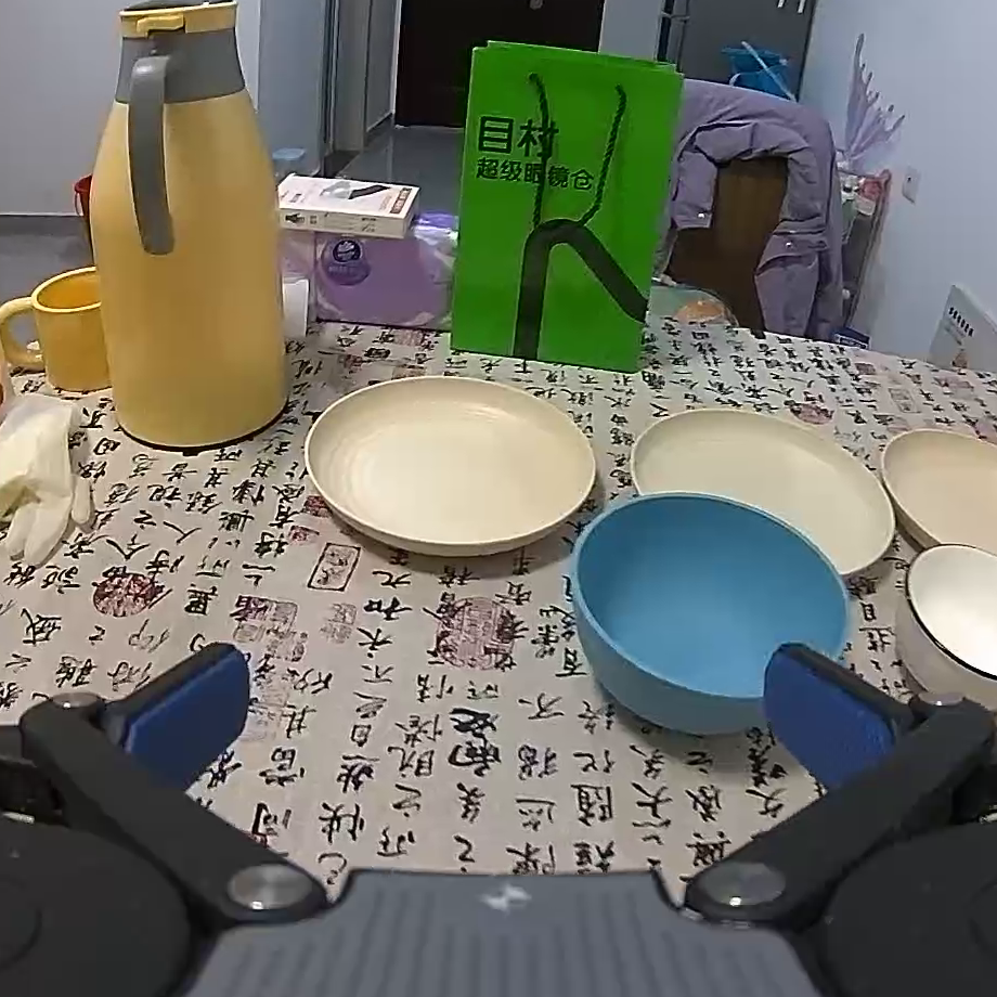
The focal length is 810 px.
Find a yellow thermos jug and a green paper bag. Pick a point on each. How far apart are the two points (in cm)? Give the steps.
Yellow thermos jug: at (184, 197), depth ≈ 47.8 cm
Green paper bag: at (569, 138), depth ≈ 63.6 cm
Difference across the image ≈ 27.7 cm
Depth difference = 63.6 - 47.8 = 15.8 cm
Straight-line distance = √(difference across the image² + depth difference²) = √(27.7² + 15.8²) = 31.9 cm
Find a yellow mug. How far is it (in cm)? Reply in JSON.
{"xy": [69, 353], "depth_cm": 61.2}
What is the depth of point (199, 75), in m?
0.460
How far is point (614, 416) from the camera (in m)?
0.677
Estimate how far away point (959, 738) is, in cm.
8.0
